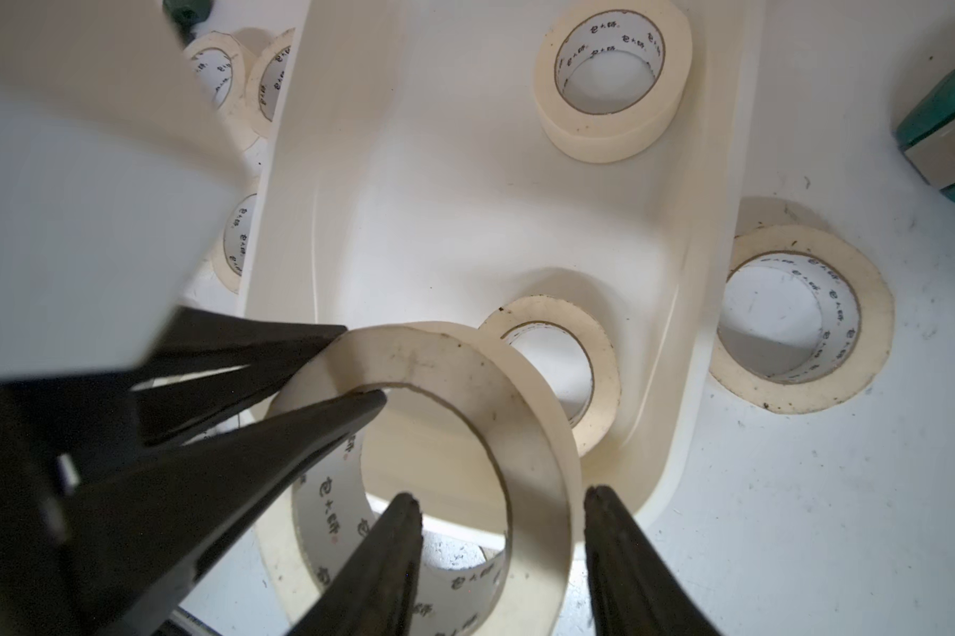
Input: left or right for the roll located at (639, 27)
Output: right
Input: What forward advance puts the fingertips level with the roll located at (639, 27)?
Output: 285 mm
